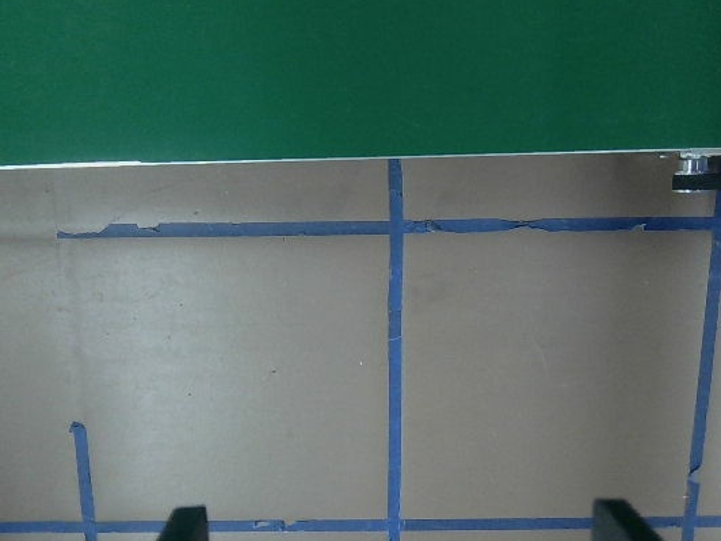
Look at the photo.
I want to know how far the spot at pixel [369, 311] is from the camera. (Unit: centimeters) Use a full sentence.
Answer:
The distance from the camera to the spot at pixel [369, 311] is 47.8cm.
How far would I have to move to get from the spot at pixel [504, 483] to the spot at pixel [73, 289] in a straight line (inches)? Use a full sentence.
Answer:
The spot at pixel [73, 289] lies at a distance from the spot at pixel [504, 483] of about 14.5in.
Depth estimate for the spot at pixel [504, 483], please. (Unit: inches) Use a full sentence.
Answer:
Along the camera's viewing axis, the spot at pixel [504, 483] is 19.7in out.
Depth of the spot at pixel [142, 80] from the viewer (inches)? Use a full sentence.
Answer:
The distance from the camera to the spot at pixel [142, 80] is 15.0in.
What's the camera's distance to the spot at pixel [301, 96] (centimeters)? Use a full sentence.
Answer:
The distance from the camera to the spot at pixel [301, 96] is 38.2cm.
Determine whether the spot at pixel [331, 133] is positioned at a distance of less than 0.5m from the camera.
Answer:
Yes.
